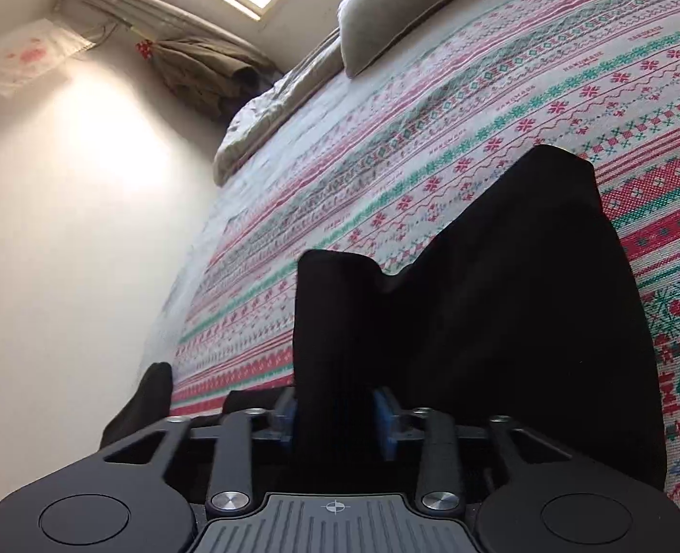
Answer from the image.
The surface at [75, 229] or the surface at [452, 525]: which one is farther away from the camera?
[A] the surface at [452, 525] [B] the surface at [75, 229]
B
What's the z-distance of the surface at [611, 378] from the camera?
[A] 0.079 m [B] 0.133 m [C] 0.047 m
A
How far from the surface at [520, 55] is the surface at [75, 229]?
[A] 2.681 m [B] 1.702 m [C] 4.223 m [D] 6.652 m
B
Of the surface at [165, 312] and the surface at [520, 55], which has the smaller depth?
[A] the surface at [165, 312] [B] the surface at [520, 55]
B
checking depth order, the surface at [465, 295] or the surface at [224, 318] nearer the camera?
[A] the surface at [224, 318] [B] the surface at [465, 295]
B
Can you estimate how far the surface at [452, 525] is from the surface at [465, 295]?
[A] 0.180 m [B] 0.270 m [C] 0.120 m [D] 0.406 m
C
